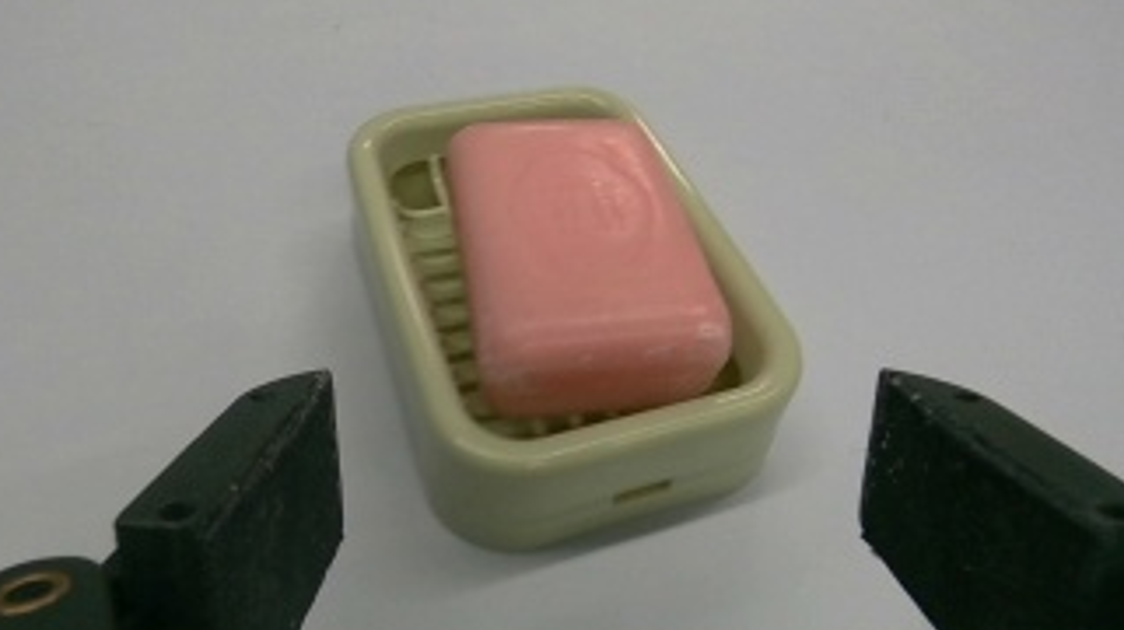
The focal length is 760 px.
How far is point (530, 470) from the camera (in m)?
0.147
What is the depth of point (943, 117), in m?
0.284
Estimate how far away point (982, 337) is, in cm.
21.7
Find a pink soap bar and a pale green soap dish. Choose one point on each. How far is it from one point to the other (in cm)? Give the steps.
Pink soap bar: at (600, 330), depth ≈ 15.3 cm
Pale green soap dish: at (533, 481), depth ≈ 14.9 cm
Offset across the image ≈ 3.3 cm
Depth offset = 15.3 − 14.9 = 0.4 cm
Straight-line distance = √(offset across the image² + depth offset²) = √(3.3² + 0.4²) = 3.3 cm
